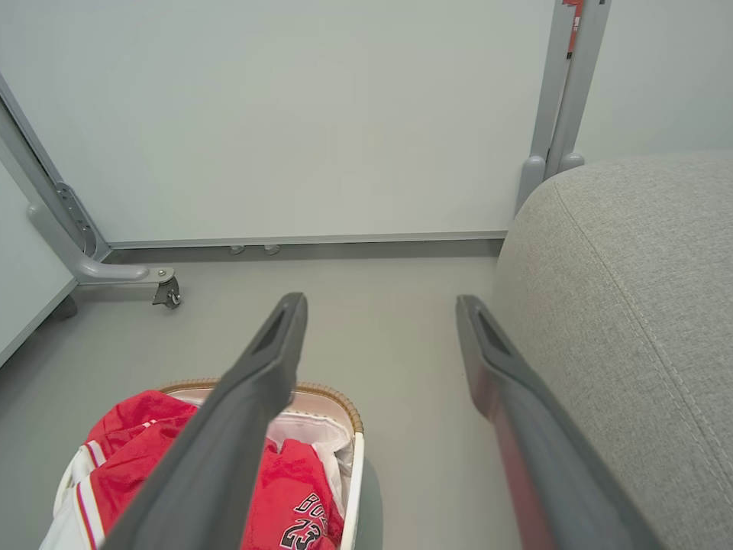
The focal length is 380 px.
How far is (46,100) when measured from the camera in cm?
66.9

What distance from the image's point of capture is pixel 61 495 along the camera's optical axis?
357 mm

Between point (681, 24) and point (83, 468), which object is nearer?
point (83, 468)

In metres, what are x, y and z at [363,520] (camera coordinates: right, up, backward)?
(-0.003, -0.303, -0.459)

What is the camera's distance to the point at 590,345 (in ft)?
0.903

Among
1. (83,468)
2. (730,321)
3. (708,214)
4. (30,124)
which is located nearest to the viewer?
(730,321)

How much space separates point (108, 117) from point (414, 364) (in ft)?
2.356

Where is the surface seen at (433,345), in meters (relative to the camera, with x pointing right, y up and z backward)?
(0.117, -0.123, -0.654)

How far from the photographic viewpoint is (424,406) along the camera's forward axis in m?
0.569

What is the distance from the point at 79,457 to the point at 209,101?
564 mm

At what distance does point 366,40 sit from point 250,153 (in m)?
0.291

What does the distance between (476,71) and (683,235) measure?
0.430 meters

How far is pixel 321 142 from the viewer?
0.682 metres

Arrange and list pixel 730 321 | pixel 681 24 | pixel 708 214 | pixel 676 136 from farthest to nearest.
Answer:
pixel 676 136
pixel 681 24
pixel 708 214
pixel 730 321

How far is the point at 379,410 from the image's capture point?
0.570m

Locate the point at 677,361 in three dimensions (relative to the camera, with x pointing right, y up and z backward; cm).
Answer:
(18.9, -5.3, -22.2)

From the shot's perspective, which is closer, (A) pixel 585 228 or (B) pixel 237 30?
(A) pixel 585 228

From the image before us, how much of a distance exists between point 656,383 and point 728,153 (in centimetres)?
30.7

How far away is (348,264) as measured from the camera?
2.796 ft

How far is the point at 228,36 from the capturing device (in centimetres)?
58.4

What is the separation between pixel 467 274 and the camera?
786mm

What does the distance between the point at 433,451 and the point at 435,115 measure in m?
0.530

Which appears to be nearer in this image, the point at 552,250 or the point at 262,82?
the point at 552,250
